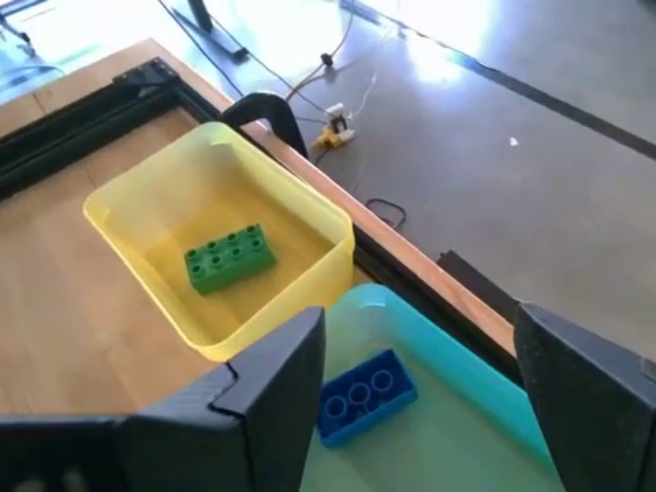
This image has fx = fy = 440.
Tallying items from right to left across the image, does the green block seen at [228, 257] get tallied before the blue block seen at [364, 397]? -> no
To slide the green block seen at [228, 257] toward the blue block seen at [364, 397], which way do I push it, left or right, from the camera's view? -> right
